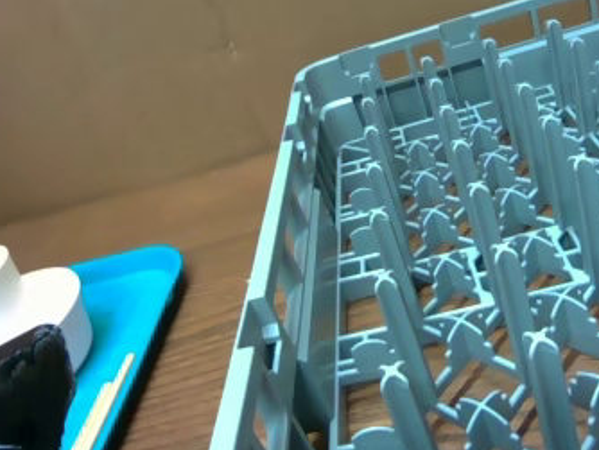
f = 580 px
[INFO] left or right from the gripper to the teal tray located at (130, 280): Left.
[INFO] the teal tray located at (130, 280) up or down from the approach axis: Down.
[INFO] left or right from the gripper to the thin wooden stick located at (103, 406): Left.
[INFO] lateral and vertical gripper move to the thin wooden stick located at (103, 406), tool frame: 0.153 meters to the left, 0.227 meters down.
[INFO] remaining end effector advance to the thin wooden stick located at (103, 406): 0.188 meters.
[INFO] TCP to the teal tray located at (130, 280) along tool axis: 0.325 meters.
